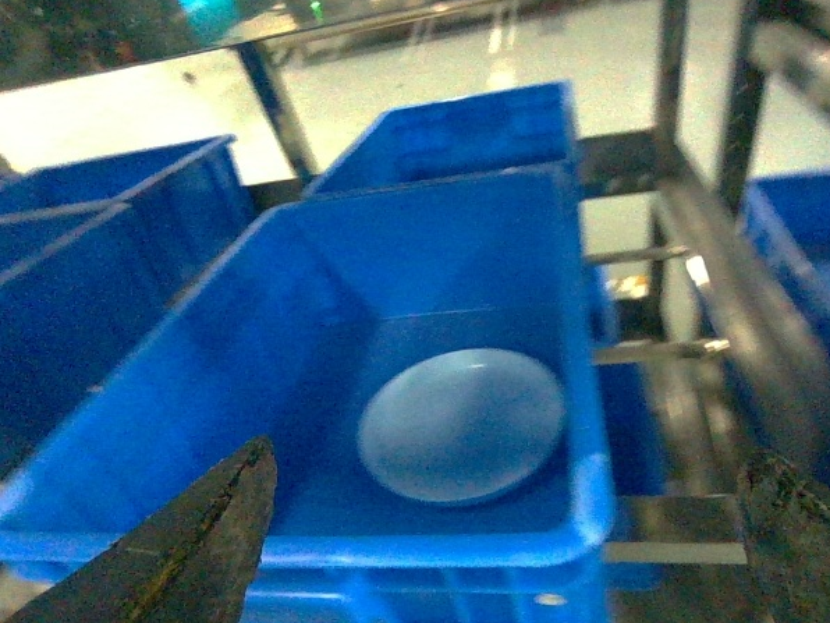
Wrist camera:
1. What is the remaining forward travel for the fingers to reach the tray, in millimetres?
335 millimeters
2. What side-to-side motion aligns the claw with the tray, in millimetres?
8 millimeters to the left
